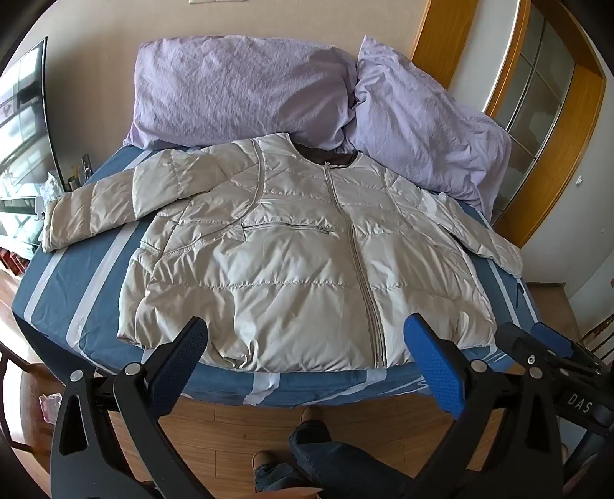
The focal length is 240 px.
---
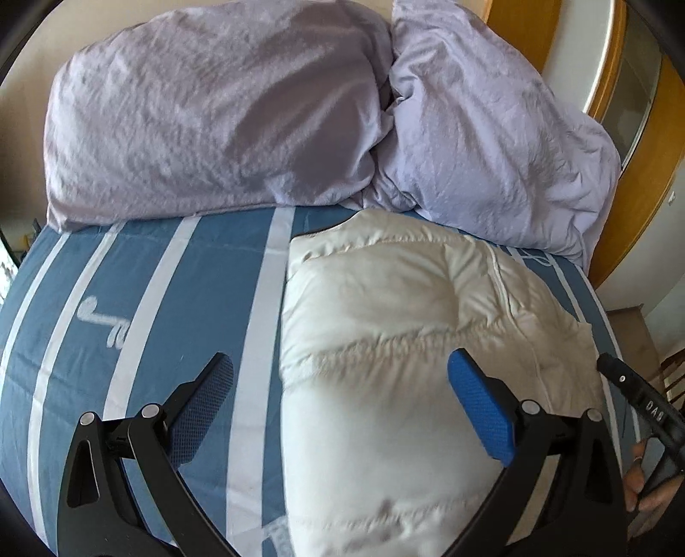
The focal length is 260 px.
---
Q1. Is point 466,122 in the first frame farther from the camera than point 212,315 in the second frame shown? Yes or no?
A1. yes

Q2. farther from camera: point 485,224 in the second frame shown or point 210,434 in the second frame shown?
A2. point 485,224 in the second frame shown

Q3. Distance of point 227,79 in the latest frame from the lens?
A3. 22.0 centimeters

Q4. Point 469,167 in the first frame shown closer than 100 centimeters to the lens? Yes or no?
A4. yes

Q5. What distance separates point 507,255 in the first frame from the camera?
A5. 48.3 centimeters

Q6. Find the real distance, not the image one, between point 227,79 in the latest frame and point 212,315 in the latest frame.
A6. 27.2 centimeters

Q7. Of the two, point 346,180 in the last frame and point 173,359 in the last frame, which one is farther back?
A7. point 346,180 in the last frame

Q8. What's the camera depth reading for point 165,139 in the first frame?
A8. 45.8 centimeters

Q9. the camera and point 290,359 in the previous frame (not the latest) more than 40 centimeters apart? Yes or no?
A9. no

